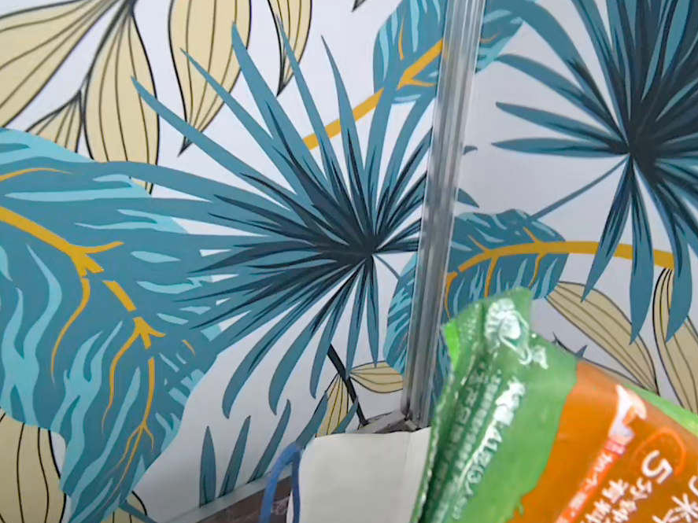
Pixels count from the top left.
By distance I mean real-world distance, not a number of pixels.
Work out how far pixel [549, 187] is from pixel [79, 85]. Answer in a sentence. That's roughly 48.3 cm.
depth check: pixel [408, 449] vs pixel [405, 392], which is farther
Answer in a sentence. The farther one is pixel [405, 392].
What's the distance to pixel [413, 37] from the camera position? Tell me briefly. Depth: 66.8 cm.
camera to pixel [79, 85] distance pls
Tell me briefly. Close to 49.0 cm.
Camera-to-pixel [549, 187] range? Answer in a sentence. Pixel [549, 187] sits about 62.1 cm away.
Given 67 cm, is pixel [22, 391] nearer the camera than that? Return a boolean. True
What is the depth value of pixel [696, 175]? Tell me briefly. 48.1 cm or so.
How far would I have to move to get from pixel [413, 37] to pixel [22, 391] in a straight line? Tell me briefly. ~55.0 cm
